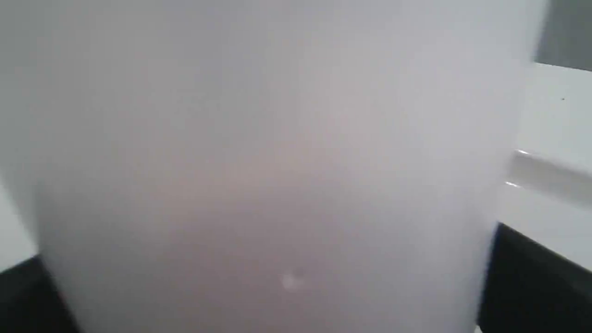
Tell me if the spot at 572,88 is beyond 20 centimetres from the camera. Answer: Yes.
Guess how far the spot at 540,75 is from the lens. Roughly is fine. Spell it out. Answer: Thirty-three centimetres.
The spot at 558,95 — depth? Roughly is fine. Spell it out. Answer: Thirty centimetres.
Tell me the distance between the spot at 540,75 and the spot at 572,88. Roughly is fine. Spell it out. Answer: Three centimetres.
